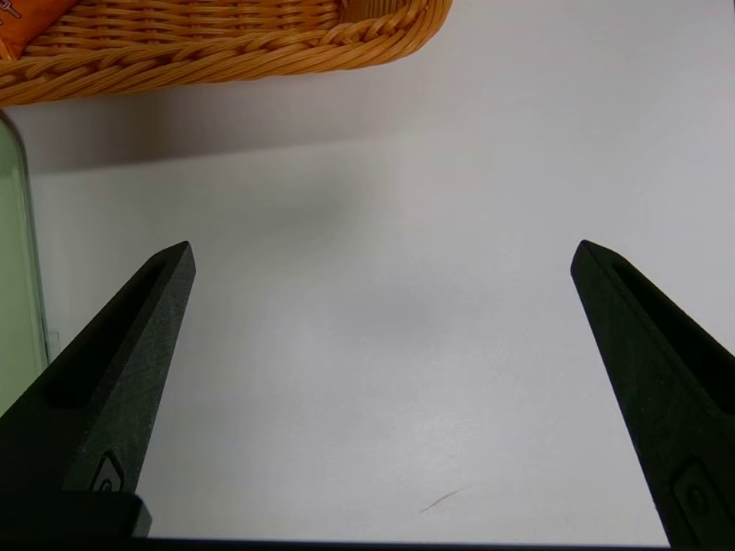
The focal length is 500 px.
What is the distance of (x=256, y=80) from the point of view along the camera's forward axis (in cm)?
27.1

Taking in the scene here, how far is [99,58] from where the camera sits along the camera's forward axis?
0.574ft

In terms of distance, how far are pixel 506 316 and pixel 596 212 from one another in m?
0.080

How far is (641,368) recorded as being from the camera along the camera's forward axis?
0.299ft

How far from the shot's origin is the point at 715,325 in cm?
30.0

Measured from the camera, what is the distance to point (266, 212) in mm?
271

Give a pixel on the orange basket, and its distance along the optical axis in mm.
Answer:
(151,64), 178 mm

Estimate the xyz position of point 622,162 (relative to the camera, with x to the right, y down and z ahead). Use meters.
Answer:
(0.147, -0.065, 0.295)

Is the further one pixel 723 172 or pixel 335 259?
pixel 723 172

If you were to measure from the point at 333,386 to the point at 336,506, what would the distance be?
0.219 ft

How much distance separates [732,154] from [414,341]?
21.8cm

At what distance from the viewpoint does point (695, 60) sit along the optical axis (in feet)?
0.989

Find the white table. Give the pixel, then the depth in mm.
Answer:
(380, 345), 277 mm

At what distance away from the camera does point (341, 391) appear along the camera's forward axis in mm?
274

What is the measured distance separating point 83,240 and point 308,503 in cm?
18.9

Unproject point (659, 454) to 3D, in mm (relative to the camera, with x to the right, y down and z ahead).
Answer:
(49, 30, 86)

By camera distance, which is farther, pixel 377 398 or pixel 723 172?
pixel 723 172

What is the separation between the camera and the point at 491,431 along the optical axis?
0.929ft

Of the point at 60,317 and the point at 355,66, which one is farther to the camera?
the point at 60,317
